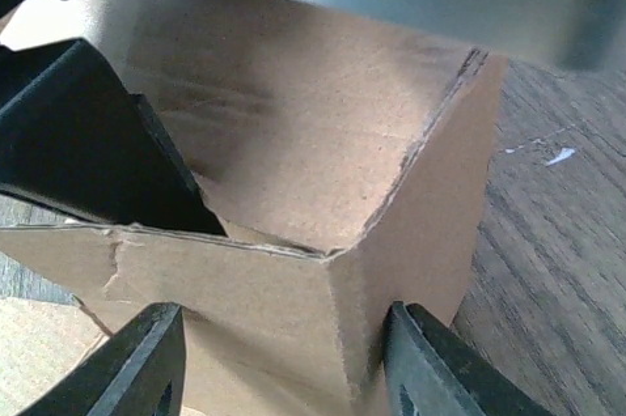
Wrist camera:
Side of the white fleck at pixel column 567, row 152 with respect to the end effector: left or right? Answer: Should be right.
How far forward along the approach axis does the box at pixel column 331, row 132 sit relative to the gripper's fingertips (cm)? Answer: 0.8 centimetres in the pointing direction.
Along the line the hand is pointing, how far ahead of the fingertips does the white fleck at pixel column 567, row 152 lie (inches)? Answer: It's 3.9 inches.
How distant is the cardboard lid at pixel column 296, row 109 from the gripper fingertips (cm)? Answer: Close to 4.2 centimetres.
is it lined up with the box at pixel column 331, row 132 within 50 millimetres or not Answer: yep
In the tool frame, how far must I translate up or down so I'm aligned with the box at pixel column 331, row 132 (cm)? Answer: It's 3.7 centimetres up in the gripper's frame.
